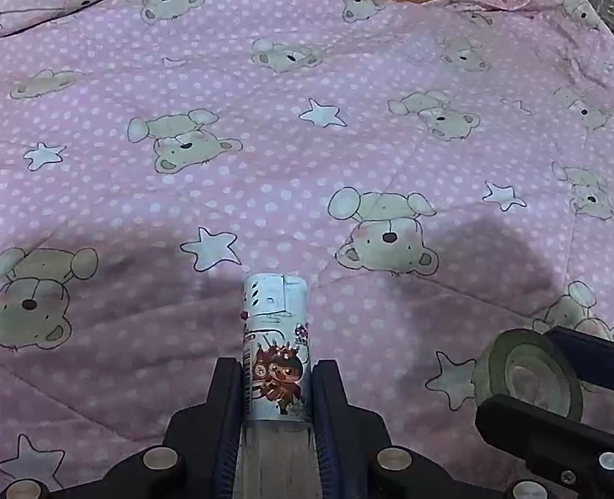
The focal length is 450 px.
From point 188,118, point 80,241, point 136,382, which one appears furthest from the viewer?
point 188,118

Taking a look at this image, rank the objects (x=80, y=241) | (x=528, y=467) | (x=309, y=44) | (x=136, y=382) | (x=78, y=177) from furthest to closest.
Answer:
(x=309, y=44), (x=78, y=177), (x=80, y=241), (x=136, y=382), (x=528, y=467)

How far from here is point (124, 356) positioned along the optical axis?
16.9cm

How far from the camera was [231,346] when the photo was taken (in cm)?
18.0

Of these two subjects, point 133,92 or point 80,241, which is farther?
point 133,92

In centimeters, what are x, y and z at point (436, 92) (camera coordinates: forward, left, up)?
(33.0, -10.3, 12.2)

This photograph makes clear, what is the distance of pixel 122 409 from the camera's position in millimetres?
156

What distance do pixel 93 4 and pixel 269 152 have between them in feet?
0.769

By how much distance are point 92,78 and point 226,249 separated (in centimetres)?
17.7

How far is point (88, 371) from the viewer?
0.162 metres

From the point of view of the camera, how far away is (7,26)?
0.964ft

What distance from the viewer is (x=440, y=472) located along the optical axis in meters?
0.076

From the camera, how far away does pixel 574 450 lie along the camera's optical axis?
0.106 m

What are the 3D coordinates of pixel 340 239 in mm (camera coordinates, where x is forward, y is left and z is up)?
(223, -17, 5)

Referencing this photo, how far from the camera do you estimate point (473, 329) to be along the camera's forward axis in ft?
0.660

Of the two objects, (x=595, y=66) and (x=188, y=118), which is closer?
(x=188, y=118)

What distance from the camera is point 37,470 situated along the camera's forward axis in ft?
0.434

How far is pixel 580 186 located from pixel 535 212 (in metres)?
0.068

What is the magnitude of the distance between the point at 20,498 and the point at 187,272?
143mm

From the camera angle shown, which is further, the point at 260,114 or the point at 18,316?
the point at 260,114

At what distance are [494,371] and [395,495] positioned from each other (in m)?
0.085

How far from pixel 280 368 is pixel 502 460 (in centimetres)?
11.4

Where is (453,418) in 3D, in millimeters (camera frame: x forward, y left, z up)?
(172, -62, -70)
